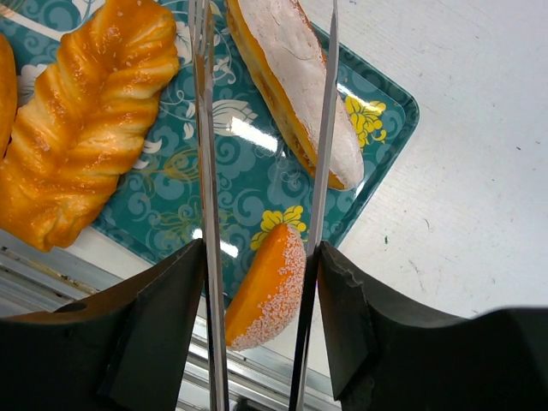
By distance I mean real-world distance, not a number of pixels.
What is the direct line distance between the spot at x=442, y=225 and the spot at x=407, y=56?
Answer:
17.2 cm.
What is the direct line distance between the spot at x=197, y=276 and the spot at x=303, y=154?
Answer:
17.3 cm.
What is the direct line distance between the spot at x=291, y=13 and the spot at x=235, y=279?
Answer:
23.3 cm.
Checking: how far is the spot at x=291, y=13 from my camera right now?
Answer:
24.2 cm.
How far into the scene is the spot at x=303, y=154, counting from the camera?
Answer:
28.1 cm.
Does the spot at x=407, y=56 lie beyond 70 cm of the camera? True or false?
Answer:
False.
